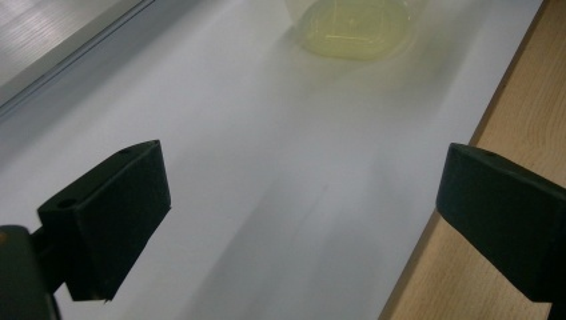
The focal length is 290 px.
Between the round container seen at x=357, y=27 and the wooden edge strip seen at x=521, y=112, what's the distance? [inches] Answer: 4
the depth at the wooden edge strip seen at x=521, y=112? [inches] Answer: 6
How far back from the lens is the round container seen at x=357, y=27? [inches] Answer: 8
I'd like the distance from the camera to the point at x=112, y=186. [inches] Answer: 3
